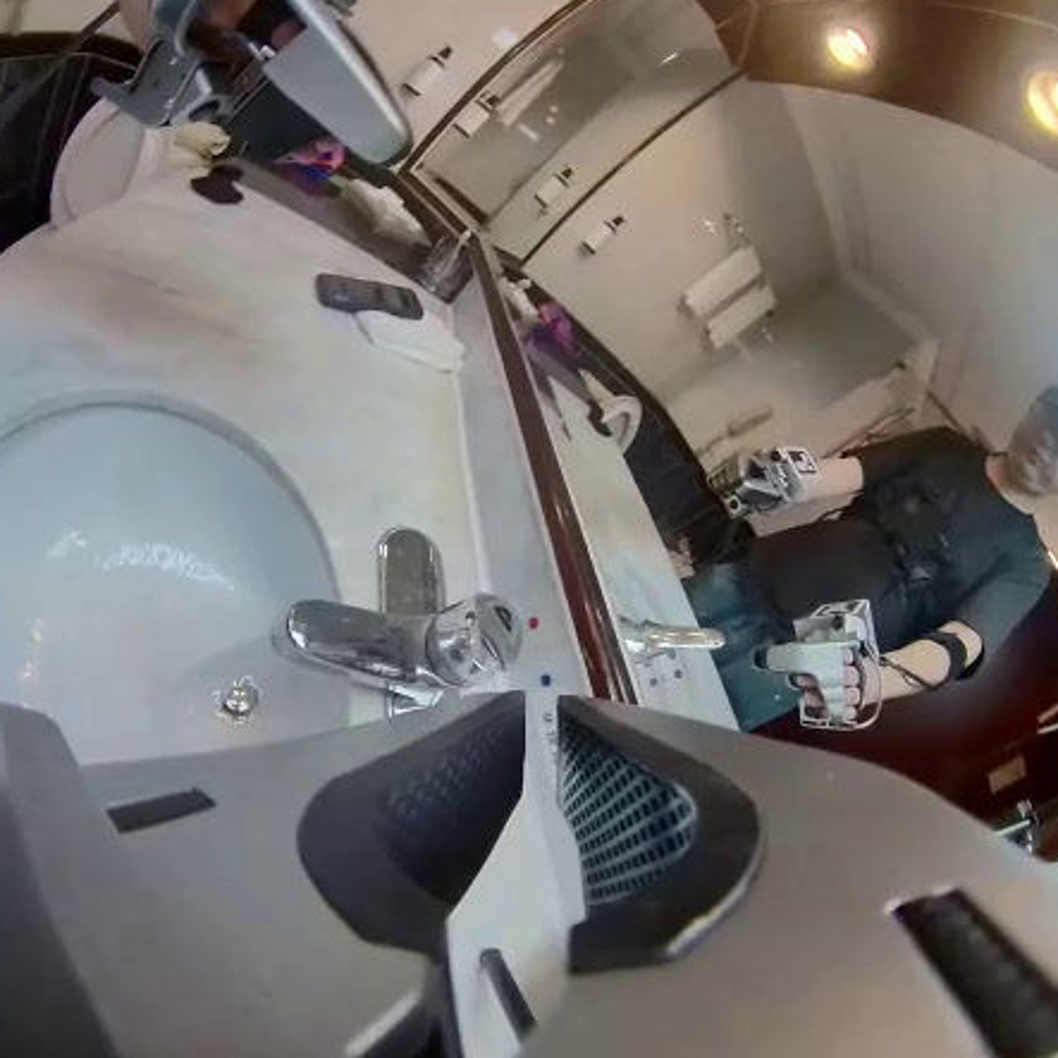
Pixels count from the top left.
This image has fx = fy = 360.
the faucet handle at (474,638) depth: 211 mm.
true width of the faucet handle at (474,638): 62 mm.
